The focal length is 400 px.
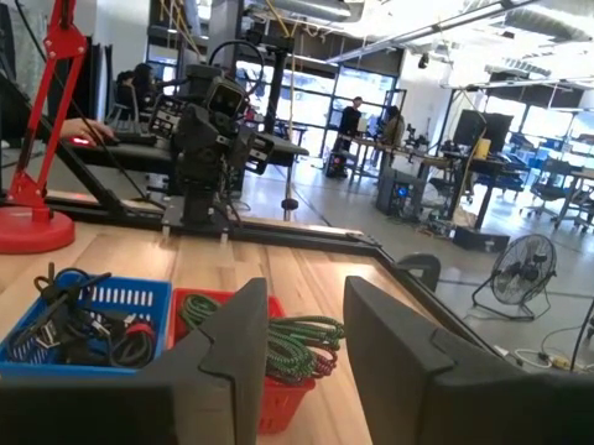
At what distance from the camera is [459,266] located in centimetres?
376.6

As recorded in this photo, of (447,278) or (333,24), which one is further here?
(333,24)

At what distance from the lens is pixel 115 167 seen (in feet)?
3.544

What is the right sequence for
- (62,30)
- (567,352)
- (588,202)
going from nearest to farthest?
1. (62,30)
2. (567,352)
3. (588,202)

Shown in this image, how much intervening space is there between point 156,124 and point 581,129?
5.609 metres

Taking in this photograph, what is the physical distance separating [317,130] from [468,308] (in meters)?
2.987

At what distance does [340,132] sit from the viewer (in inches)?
194.37

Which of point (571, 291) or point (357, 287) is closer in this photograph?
point (357, 287)

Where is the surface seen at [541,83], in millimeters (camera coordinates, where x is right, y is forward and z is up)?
(2788, 4755, 1592)

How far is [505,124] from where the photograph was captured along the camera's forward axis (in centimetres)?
403.2

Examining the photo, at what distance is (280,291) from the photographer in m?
0.591

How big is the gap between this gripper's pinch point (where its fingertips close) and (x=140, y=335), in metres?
0.277

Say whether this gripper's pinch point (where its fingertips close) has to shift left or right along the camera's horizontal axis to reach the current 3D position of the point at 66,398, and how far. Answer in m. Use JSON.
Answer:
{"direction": "left", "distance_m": 0.023}

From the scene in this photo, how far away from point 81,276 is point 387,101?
5047mm

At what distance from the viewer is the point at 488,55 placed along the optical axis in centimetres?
486.6

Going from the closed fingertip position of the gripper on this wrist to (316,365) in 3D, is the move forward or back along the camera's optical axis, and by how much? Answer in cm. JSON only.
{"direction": "forward", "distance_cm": 19.0}

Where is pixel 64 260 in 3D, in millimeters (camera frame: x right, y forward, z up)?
(-326, 540, -53)

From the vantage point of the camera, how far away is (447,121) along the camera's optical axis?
16.350 ft

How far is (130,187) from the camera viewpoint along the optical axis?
1061 mm

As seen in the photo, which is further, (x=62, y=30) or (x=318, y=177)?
(x=318, y=177)

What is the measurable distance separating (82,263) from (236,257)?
0.794 feet

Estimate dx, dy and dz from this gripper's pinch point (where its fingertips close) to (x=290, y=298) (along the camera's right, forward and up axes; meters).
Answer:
(-0.014, 0.462, -0.089)

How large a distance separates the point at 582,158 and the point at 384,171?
7.406ft

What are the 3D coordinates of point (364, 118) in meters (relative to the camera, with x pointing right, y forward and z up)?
(0.810, 4.945, 1.270)

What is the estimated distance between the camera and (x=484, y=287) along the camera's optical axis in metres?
3.248

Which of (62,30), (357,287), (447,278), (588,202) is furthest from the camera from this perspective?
(588,202)

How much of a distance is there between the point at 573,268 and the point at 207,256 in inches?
184.20
